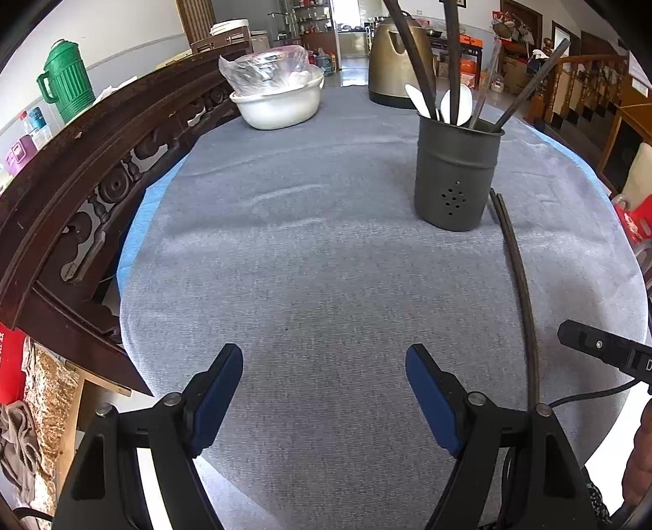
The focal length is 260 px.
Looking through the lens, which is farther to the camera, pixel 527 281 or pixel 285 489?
pixel 527 281

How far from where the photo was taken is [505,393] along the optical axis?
0.441 ft

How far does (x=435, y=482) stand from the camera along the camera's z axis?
0.107 meters

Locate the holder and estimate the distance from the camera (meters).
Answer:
[456,176], 0.178 meters

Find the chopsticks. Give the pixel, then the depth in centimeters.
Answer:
(519, 277), 18.7 centimeters

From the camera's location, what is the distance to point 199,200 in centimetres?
30.5

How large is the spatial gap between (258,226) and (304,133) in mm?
230

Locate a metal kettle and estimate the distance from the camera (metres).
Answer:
(396, 67), 0.378 metres

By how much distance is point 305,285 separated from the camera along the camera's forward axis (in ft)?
0.682

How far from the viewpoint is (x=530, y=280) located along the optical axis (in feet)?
0.613

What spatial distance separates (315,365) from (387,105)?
512 millimetres

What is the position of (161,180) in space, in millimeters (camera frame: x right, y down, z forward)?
(-286, -153, 369)

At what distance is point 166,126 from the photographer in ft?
1.288

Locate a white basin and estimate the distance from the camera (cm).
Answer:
[280,105], 36.8 cm

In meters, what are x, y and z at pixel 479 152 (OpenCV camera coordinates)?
(0.117, -0.088, 0.158)

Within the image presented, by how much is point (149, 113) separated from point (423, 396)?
1.870ft

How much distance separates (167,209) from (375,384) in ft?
1.103

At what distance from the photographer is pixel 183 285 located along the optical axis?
222 mm

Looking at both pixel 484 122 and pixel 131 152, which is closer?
pixel 484 122

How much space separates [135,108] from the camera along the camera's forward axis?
0.306m

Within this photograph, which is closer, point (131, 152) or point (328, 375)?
point (328, 375)
